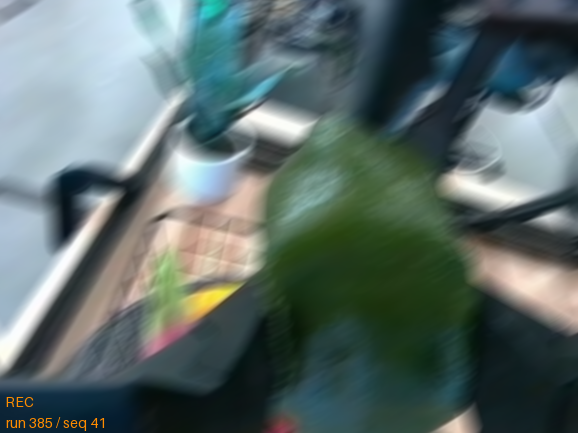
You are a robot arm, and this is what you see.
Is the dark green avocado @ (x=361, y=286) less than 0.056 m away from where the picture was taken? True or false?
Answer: False
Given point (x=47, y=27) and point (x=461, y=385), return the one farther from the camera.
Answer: Point (x=47, y=27)
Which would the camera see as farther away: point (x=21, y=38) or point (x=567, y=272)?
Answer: Point (x=21, y=38)
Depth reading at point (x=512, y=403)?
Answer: 0.07 m
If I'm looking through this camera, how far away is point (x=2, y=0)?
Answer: 2.37 m
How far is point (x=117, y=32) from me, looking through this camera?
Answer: 2.47 m
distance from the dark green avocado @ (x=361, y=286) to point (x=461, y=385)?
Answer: 0.03 m
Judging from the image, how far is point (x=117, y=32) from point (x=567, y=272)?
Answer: 2.48 m
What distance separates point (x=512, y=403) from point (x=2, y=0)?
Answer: 2.95 m
